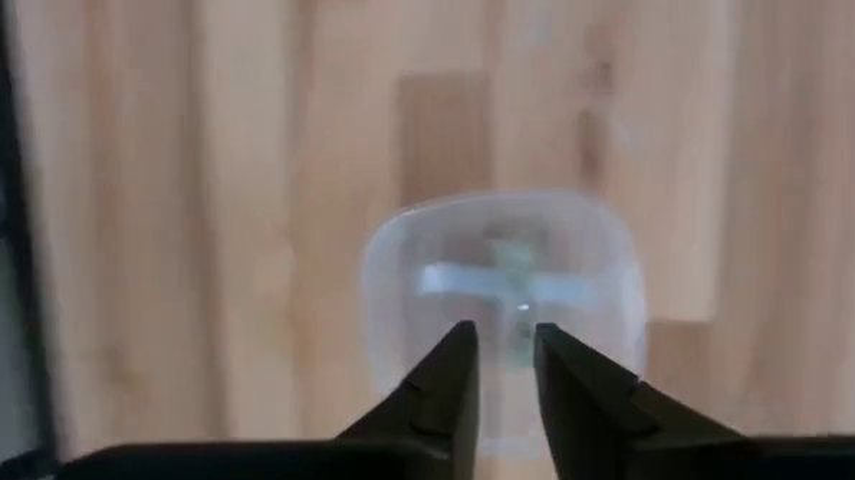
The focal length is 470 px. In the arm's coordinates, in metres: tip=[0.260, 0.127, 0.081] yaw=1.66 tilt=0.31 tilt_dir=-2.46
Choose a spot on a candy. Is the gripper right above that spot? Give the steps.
Candy: at (506, 270)
Spot straight below the gripper: (529, 282)
Offset right in the picture ≈ -0.010 m
Offset up in the picture ≈ 0.005 m
Picture right, in the arm's axes = (cos(yaw), sin(yaw)) = (cos(1.66), sin(1.66)) = (-0.089, 0.996)
Picture up, in the arm's axes = (-sin(yaw), cos(yaw)) = (-0.996, -0.089)
Move = offset right · picture right + offset up · picture up = -0.010 · (-0.089, 0.996) + 0.005 · (-0.996, -0.089) = (-0.004, -0.010) m
New position = tip + move = (0.260, 0.127) + (-0.004, -0.010) = (0.256, 0.117) m
Length of the move = √((-0.004)² + (-0.010)²) = 0.011 m
Lined up (within 0.02 m)? 0.011 < 0.02, so yes
